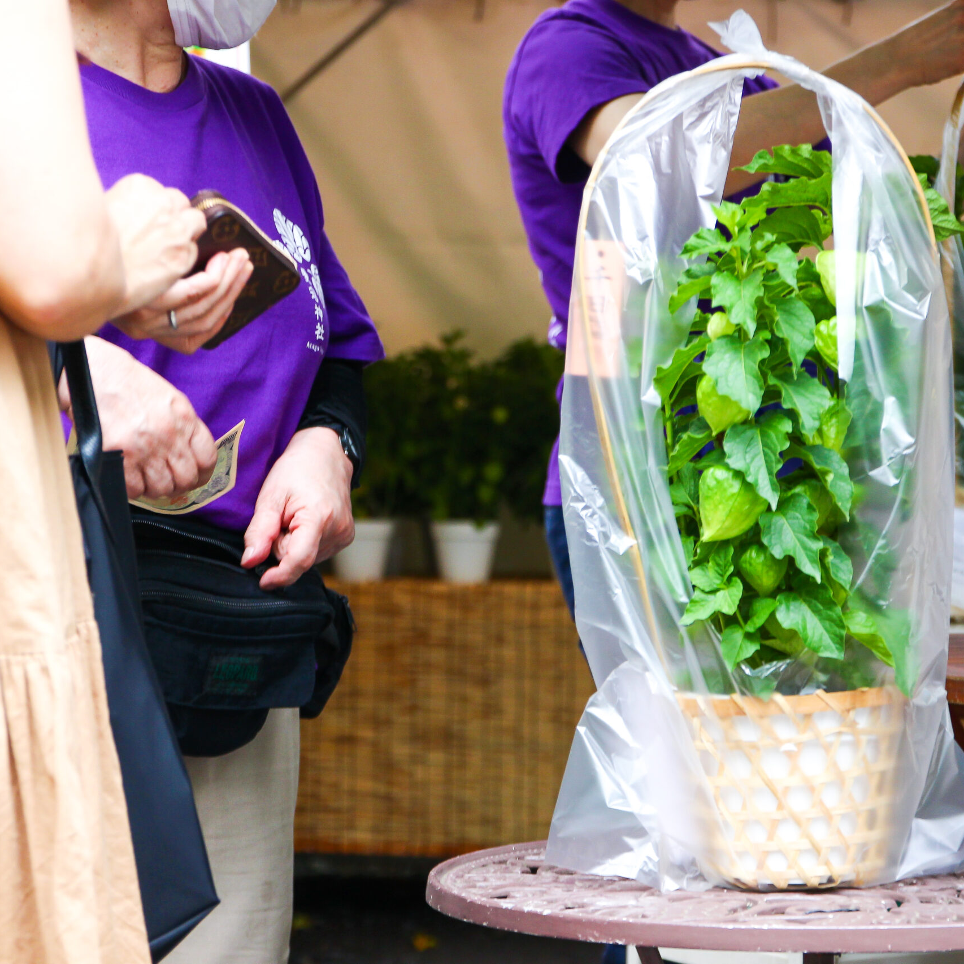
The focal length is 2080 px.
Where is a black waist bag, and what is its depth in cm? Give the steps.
Pixel: (232, 634)
Edges: (134, 509), (301, 715)
Size in the image = sqrt((301 - 134)^2 + (715 - 509)^2) = 265 px
Actual size: about 21.4 cm
Distance from the camera = focal length * actual size / size in the image = 2080 * 21.4 / 265 = 168.0 cm
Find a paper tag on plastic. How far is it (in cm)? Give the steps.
Pixel: (596, 310)
Edges: (587, 375), (604, 241)
Size in the image = sqrt((604 - 587)^2 + (375 - 241)^2) = 135 px
Actual size: about 10.1 cm
Distance from the camera = focal length * actual size / size in the image = 2080 * 10.1 / 135 = 155.6 cm
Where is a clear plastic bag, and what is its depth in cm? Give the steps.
Pixel: (626, 547)
Edges: (735, 19), (771, 887)
Size in the image = sqrt((771 - 735)^2 + (887 - 19)^2) = 869 px
Actual size: about 63.5 cm
Distance from the camera = focal length * actual size / size in the image = 2080 * 63.5 / 869 = 152.0 cm
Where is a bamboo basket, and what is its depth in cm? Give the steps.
Pixel: (776, 744)
Edges: (631, 107), (828, 883)
Size in the image = sqrt((828 - 631)^2 + (883 - 107)^2) = 801 px
Actual size: about 56.9 cm
Distance from the camera = focal length * actual size / size in the image = 2080 * 56.9 / 801 = 147.8 cm
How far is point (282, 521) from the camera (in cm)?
172.5
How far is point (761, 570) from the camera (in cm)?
147.8
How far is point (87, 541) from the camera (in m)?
1.346
